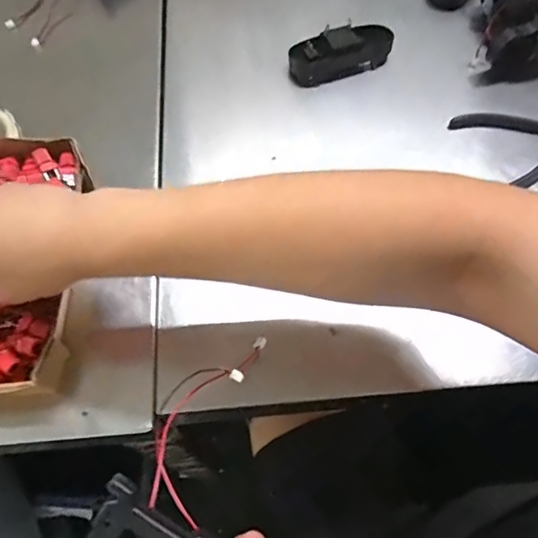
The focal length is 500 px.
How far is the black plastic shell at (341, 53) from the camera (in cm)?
55.1
